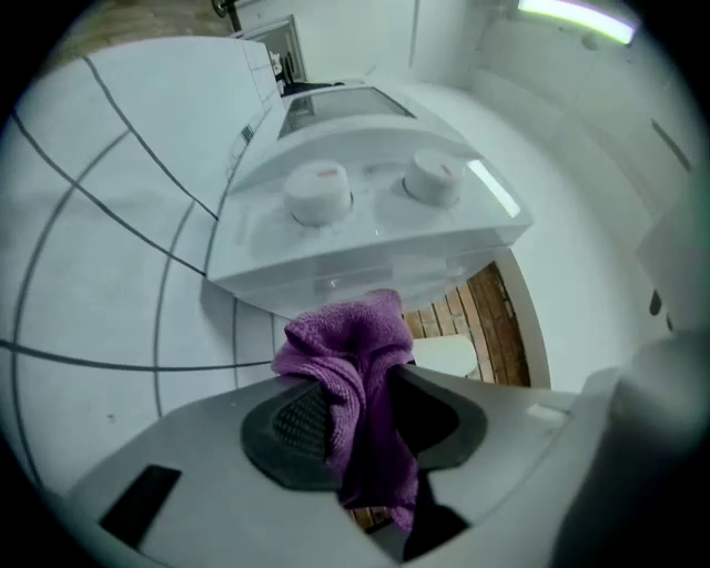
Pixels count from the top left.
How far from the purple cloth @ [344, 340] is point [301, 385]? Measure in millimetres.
26 mm
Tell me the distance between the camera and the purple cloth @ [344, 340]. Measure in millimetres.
71 mm
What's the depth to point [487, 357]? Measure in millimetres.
484 mm
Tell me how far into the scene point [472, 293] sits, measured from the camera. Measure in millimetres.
568 mm
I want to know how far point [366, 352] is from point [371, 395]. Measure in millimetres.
20 mm
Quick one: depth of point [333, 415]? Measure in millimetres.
60 mm
